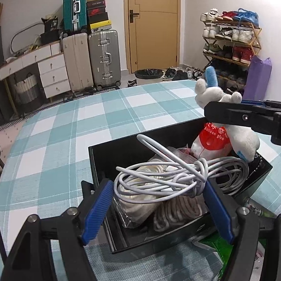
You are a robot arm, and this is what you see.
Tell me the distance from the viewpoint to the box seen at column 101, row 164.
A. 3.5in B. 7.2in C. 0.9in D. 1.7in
B.
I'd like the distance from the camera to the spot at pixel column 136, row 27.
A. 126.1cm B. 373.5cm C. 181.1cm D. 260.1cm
C.
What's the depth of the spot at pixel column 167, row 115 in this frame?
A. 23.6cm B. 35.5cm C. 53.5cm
B.
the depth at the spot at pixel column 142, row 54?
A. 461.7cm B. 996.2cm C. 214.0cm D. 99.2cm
C.
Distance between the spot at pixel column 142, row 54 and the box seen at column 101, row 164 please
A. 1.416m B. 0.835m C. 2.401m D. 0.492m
C.
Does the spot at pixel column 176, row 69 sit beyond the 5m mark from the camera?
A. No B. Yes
A.
